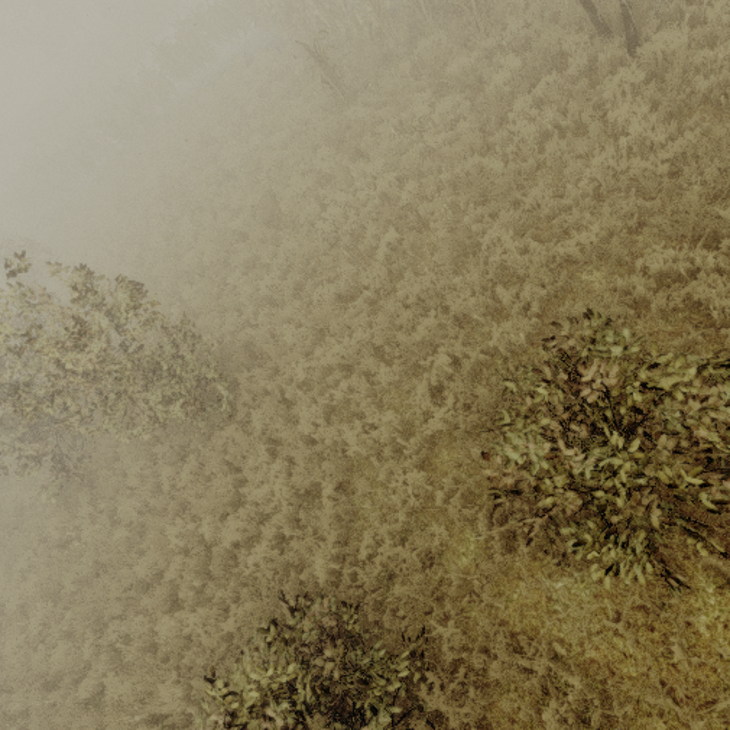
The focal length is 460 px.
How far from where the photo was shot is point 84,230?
68.6ft

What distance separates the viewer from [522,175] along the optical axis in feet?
23.9

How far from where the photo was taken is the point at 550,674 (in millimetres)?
4765

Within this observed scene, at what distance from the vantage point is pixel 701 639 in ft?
13.7

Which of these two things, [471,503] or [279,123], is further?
[279,123]

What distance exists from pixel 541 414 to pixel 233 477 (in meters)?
6.34

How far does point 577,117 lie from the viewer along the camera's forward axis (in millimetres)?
7390

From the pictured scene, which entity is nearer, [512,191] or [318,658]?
[318,658]

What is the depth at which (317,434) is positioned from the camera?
772 cm

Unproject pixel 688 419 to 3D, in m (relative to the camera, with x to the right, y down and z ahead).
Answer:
(2.50, 0.43, 3.45)

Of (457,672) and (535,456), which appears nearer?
(535,456)

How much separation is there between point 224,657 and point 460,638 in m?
4.12

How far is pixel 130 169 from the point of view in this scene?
65.1 feet

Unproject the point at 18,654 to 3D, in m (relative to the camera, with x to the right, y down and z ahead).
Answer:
(-7.33, 6.14, 9.97)

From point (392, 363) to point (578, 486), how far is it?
477 cm

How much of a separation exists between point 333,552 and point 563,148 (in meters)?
7.09

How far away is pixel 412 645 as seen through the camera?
487 cm

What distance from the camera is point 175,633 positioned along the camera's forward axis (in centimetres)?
765

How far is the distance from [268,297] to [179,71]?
18.0m

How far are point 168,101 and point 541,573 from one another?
994 inches

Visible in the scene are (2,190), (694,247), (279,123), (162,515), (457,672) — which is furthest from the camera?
(2,190)

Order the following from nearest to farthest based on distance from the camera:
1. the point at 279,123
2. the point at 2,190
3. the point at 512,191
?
the point at 512,191
the point at 279,123
the point at 2,190
